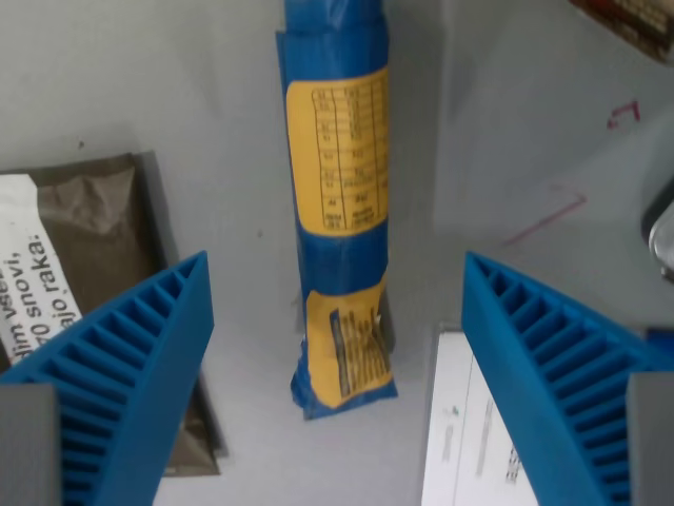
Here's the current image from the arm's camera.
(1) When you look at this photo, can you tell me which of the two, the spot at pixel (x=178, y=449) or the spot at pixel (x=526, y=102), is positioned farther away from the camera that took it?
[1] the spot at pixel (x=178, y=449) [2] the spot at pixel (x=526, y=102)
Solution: [1]
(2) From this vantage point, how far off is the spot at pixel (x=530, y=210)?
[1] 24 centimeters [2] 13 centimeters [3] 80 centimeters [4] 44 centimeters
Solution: [1]
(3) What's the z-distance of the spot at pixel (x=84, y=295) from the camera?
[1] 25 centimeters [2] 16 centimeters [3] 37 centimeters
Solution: [1]
